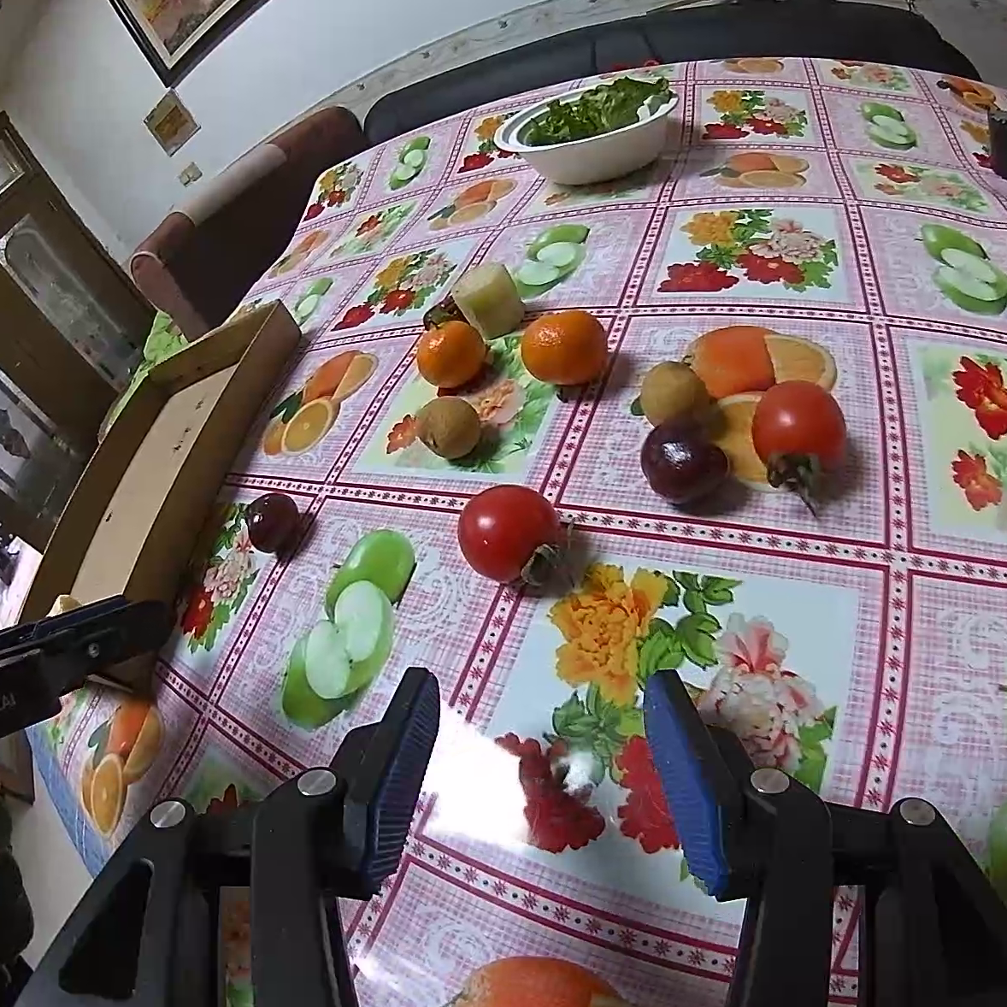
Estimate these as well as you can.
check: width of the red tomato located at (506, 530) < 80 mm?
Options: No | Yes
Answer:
Yes
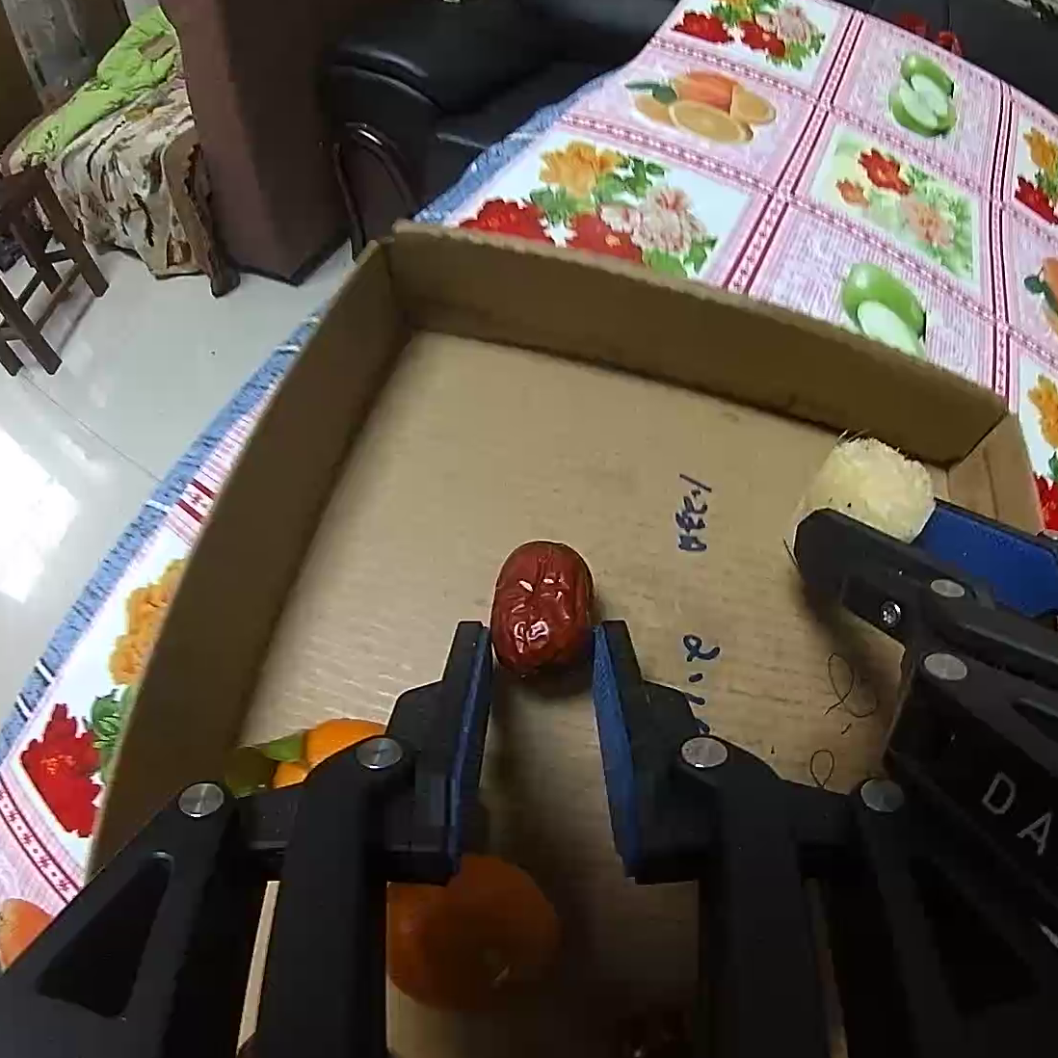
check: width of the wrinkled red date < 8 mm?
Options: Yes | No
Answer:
No
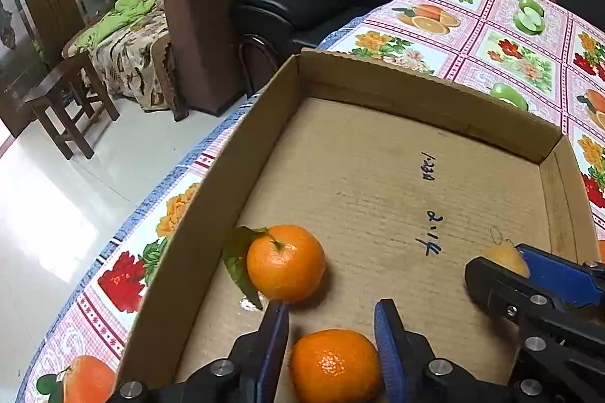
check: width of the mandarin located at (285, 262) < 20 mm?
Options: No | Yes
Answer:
No
